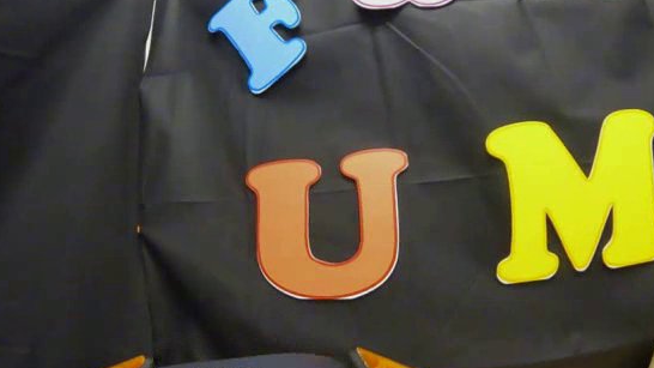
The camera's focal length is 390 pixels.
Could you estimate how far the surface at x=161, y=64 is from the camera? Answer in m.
0.880

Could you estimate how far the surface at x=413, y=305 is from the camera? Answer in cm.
59.8

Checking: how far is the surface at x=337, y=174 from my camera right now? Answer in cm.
70.4

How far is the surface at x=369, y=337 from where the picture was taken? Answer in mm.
604

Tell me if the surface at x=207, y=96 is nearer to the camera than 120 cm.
yep

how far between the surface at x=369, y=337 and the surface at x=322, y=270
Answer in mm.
161

